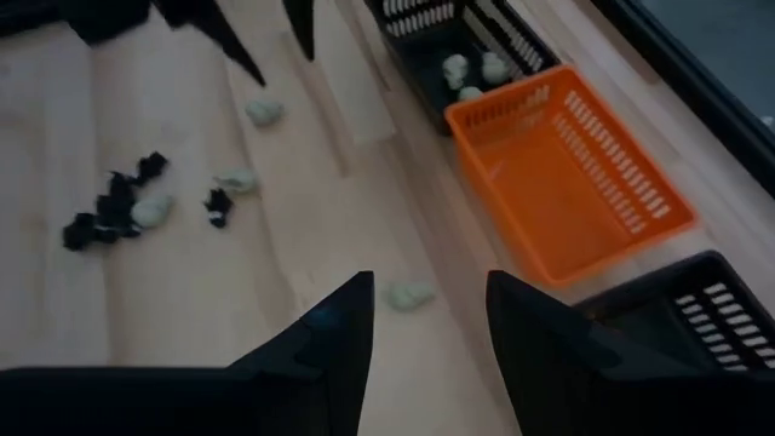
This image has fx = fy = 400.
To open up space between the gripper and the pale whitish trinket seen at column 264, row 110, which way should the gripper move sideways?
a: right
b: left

a

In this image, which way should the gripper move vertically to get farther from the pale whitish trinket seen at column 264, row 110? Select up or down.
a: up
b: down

b

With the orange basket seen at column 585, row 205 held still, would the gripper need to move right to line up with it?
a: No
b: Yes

b

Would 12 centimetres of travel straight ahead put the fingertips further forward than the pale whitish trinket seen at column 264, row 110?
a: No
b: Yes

a

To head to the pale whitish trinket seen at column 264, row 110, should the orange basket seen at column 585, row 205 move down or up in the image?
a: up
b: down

a

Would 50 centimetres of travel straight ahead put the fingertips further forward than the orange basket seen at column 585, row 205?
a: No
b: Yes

b

